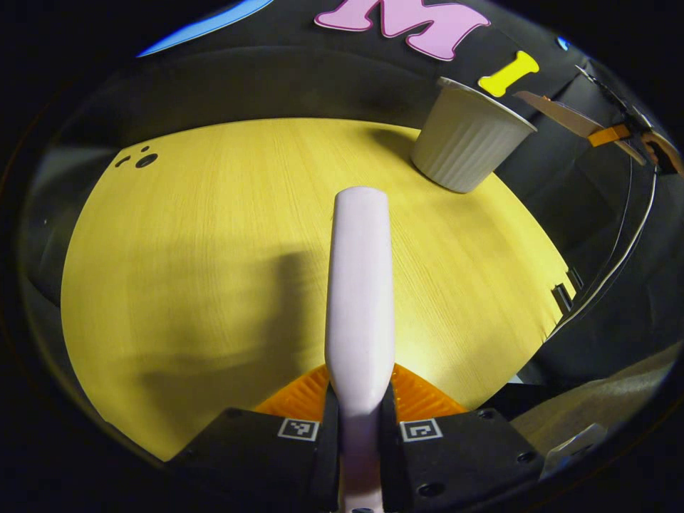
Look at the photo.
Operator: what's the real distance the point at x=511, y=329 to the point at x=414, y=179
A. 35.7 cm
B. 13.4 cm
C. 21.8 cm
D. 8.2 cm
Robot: A
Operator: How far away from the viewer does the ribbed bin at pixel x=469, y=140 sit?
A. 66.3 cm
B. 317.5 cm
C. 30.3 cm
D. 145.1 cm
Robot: C
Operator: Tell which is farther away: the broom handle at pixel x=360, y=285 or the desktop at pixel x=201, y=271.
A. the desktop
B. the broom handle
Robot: A
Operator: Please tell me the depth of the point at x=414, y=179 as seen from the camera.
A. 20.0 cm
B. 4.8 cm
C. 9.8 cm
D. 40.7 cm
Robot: D
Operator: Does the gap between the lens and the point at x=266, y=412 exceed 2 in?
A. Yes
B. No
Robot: A
